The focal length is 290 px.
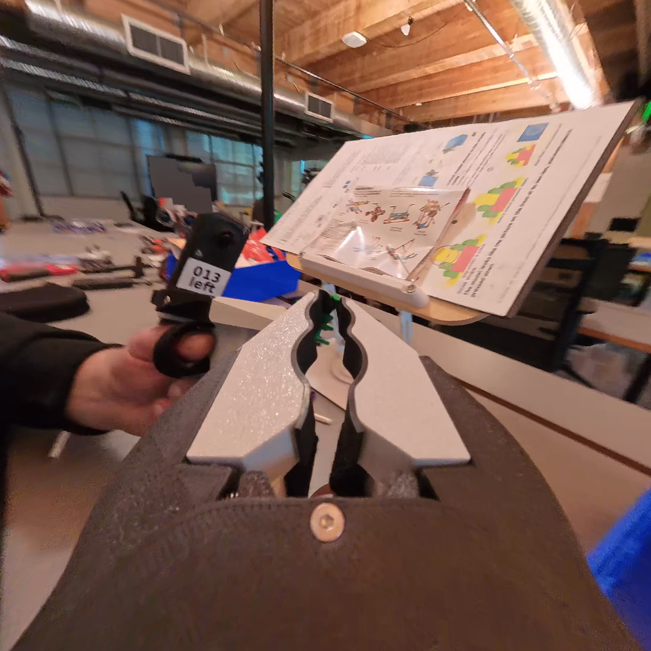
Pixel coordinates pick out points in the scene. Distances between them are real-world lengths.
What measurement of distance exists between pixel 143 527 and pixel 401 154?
1.767 feet

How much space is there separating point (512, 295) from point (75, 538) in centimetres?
41.0

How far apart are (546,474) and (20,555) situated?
18.56 inches

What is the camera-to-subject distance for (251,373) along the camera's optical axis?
0.086 m

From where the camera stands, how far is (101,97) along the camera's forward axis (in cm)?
457.9

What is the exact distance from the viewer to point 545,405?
0.421 metres

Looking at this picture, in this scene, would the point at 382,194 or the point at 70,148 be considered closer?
the point at 382,194

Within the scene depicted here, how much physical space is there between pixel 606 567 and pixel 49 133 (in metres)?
7.114

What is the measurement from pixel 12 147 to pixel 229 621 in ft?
23.126

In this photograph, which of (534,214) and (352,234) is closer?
(534,214)

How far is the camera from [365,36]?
3593 millimetres

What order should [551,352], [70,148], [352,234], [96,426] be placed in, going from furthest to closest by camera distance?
[70,148]
[551,352]
[352,234]
[96,426]

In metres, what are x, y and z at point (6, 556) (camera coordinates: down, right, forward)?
(0.166, -0.229, 0.212)

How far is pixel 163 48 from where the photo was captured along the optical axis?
358.8 centimetres

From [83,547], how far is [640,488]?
473 millimetres

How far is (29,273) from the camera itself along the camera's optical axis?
767 millimetres

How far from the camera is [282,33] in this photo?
4282 millimetres

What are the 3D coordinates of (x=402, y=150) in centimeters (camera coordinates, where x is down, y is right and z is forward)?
(-28.8, 12.7, 46.7)

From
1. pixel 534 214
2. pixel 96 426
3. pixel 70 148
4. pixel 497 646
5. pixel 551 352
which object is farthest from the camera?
pixel 70 148

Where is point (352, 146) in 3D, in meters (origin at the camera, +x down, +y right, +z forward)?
(-0.355, 0.054, 0.565)

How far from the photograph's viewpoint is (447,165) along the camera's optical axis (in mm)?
392

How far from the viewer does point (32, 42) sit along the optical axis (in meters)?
3.593
